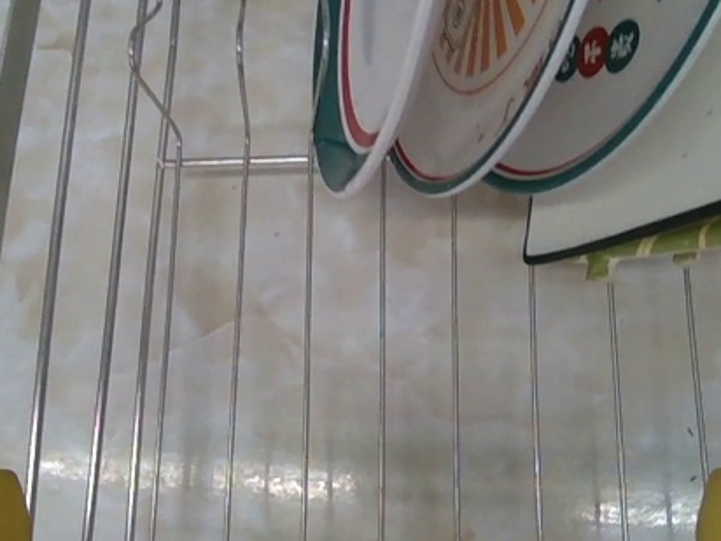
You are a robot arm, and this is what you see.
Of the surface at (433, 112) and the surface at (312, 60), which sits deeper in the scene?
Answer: surface at (312, 60)
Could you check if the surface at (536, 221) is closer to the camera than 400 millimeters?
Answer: yes
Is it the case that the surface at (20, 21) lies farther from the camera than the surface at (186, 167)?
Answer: no
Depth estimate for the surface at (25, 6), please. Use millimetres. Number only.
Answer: 234
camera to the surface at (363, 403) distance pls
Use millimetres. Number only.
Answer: 299
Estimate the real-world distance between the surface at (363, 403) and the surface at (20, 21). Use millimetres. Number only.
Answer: 197
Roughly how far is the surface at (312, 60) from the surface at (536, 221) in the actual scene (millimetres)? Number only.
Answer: 143
